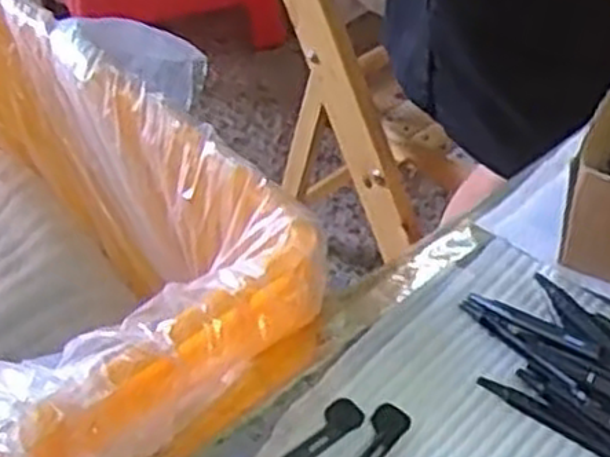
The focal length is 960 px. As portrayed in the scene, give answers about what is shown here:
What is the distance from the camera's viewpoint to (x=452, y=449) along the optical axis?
452 mm

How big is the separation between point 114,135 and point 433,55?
0.313 metres

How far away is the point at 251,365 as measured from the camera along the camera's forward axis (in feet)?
1.637

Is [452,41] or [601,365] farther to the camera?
[452,41]

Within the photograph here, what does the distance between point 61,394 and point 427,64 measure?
48.5 cm

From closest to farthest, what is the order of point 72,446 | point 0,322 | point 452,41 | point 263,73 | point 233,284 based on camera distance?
1. point 72,446
2. point 233,284
3. point 0,322
4. point 452,41
5. point 263,73

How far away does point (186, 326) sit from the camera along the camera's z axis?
0.457 m

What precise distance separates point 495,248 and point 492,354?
0.074 m

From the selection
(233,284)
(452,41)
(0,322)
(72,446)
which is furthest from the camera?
(452,41)

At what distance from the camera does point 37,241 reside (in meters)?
0.695

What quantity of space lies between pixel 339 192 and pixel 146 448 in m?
0.900

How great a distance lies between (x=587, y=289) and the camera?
1.712ft

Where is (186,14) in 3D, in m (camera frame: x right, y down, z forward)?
(-0.186, -0.337, 1.487)

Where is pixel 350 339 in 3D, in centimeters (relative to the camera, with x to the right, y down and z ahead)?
(2.3, 5.7, 49.3)

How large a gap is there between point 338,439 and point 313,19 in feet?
1.936

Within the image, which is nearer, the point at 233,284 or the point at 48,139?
the point at 233,284

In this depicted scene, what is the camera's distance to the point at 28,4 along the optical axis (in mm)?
642

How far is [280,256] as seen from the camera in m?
0.492

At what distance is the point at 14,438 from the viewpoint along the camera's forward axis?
0.402 meters

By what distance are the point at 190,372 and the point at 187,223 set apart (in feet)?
0.364

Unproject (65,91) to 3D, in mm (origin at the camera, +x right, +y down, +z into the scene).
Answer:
(-153, -88, 601)

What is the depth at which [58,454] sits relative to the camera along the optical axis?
422 millimetres

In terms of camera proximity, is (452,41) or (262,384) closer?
(262,384)
